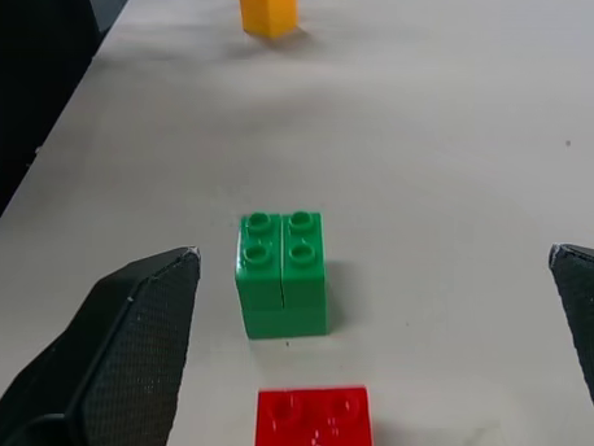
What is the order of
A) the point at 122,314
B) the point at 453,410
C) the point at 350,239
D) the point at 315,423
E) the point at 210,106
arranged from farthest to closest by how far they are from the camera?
the point at 210,106
the point at 350,239
the point at 453,410
the point at 315,423
the point at 122,314

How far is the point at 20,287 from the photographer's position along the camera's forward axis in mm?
221

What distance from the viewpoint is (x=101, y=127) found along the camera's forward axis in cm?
29.8

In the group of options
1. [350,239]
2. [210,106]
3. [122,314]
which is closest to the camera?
[122,314]

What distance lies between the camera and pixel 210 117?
0.301m

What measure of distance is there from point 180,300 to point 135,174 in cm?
19.0

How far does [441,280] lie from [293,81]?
0.571 feet

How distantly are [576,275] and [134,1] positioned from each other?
0.432 metres

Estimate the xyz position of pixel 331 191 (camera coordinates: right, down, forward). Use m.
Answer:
(0.017, -0.016, 0.249)

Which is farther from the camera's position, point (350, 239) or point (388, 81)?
point (388, 81)

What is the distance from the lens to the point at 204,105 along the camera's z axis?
30.9cm

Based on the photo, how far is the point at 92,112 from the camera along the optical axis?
1.016 ft

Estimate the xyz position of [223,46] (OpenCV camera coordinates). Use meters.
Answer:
(-0.052, -0.126, 0.363)

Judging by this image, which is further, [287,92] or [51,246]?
[287,92]

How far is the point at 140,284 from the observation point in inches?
3.02

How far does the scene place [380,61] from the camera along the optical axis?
13.35 inches

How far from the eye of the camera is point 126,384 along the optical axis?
69 mm

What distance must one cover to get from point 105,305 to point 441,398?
5.36 inches

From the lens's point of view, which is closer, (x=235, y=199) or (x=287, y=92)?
(x=235, y=199)

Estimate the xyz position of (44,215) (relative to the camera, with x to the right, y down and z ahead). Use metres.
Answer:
(-0.119, -0.004, 0.249)

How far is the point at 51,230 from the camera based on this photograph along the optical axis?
24.2 cm

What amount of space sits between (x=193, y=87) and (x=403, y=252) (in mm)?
181

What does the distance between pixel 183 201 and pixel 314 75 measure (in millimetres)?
134
